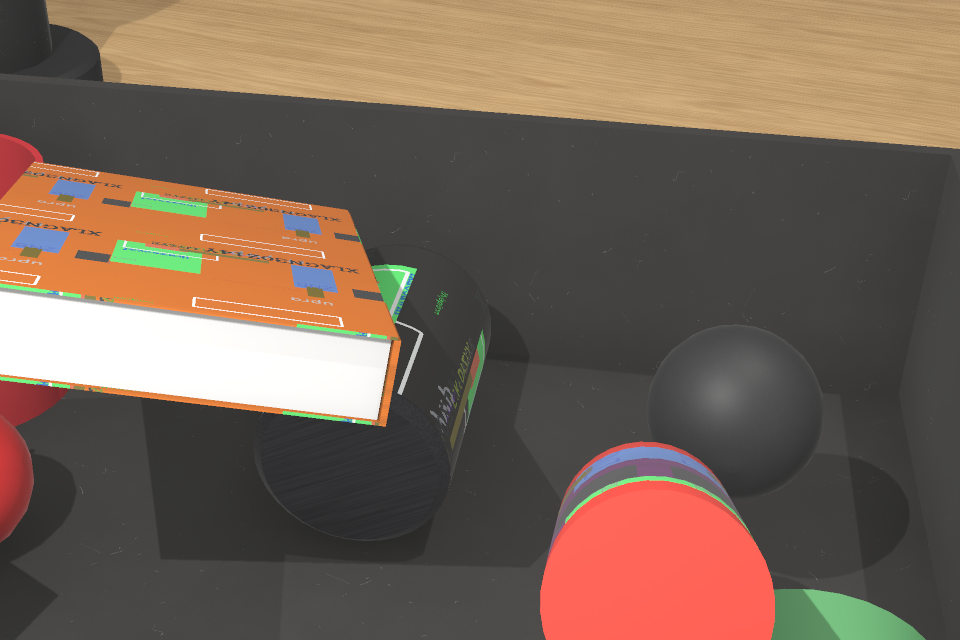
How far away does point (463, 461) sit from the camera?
1.819ft

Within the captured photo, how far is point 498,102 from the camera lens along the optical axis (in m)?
0.90

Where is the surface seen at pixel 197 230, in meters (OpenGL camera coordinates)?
(-0.097, 0.031, -0.463)

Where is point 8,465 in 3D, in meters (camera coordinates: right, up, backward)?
(-0.168, -0.052, -0.478)

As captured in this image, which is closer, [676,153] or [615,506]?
[615,506]

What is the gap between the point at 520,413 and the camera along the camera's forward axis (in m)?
0.58

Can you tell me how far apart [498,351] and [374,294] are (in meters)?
0.21

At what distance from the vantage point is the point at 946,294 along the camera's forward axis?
0.53 m

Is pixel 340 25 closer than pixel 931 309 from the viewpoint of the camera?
No

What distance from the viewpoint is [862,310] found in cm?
58.5

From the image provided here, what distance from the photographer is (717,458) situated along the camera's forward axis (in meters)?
0.41

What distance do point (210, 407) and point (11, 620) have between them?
14.0cm

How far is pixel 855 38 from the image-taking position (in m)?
1.02

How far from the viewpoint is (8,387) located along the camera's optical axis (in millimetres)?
559

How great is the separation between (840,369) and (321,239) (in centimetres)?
25.3

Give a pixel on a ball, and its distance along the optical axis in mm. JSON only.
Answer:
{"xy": [739, 407], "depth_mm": 409}

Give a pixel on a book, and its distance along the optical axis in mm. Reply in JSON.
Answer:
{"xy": [191, 297], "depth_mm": 379}

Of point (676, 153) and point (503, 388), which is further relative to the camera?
point (503, 388)

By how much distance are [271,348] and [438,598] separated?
15.0 cm
